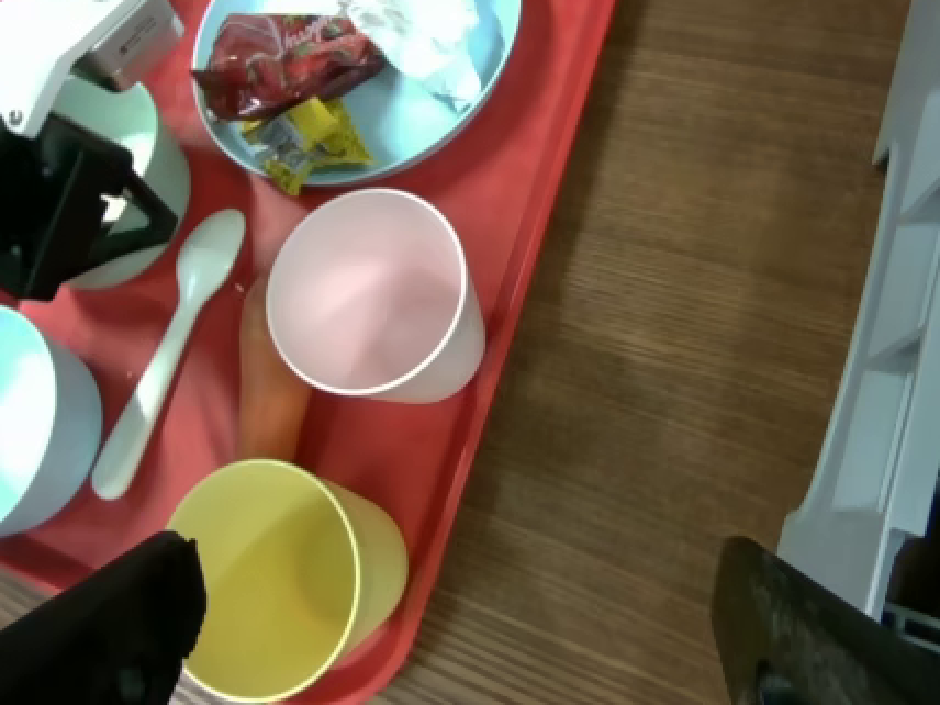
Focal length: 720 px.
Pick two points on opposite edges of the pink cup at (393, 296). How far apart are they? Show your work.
True size ≈ 7.8 cm
Edges: (266, 296), (475, 296)
Size in the image = 475 - 266 = 209 px
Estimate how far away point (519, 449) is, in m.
0.31
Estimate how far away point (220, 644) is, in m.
0.25
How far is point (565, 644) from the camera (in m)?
0.28
